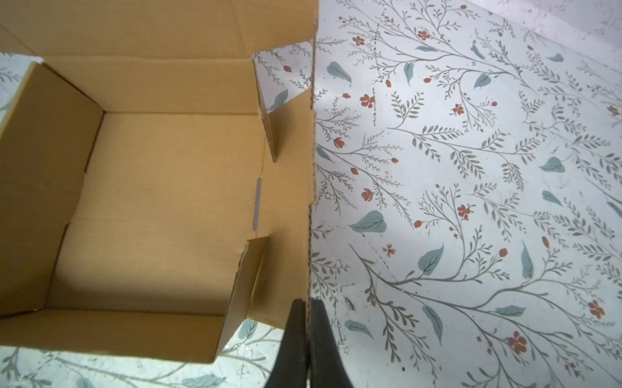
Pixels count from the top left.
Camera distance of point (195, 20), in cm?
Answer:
Roughly 12.2 cm
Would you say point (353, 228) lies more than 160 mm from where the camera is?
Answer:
Yep
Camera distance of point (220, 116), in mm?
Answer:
Roughly 207 mm
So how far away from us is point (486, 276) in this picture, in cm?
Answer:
Roughly 20.1 cm
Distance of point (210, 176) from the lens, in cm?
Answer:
Roughly 19.2 cm
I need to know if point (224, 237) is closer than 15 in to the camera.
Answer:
Yep
